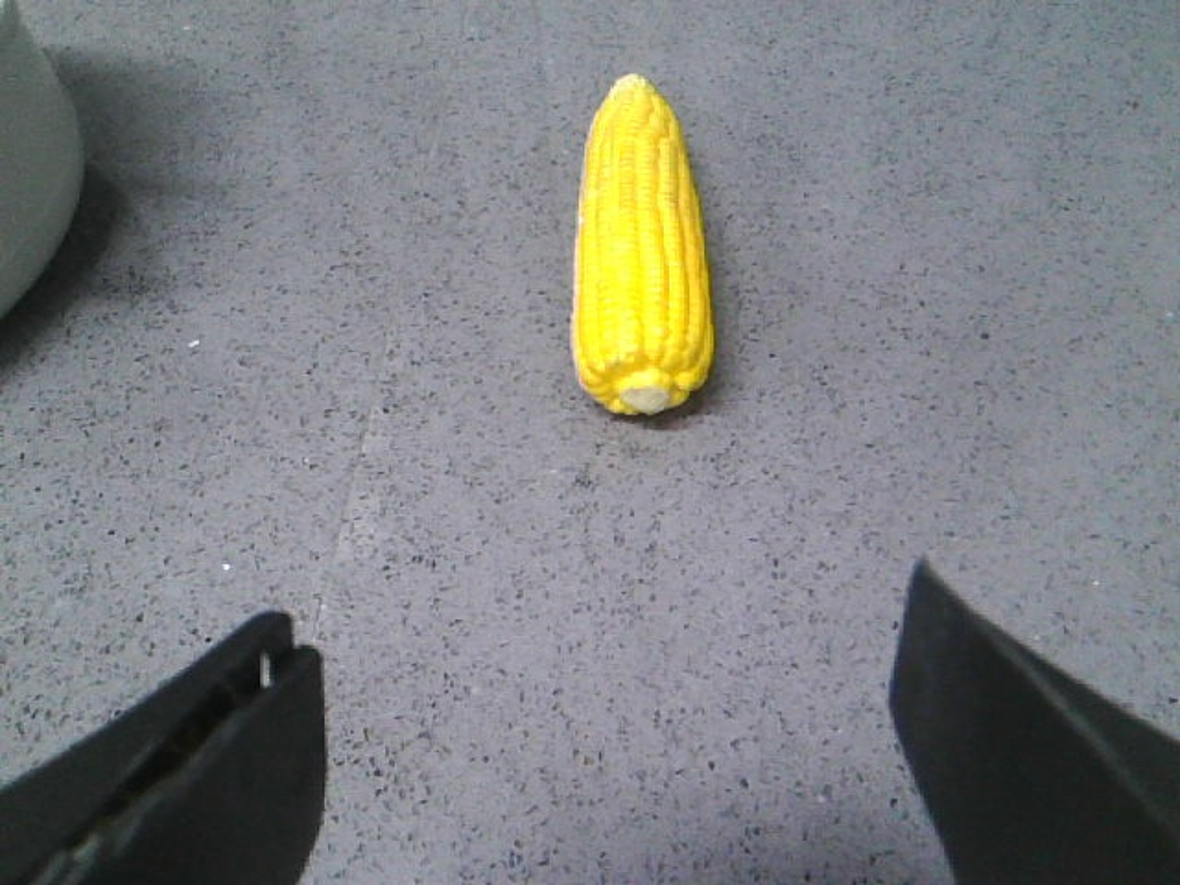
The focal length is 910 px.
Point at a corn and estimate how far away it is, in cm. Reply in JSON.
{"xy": [640, 327], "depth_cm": 31.1}
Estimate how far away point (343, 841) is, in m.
0.259
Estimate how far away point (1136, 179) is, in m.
0.405
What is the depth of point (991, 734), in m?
0.092
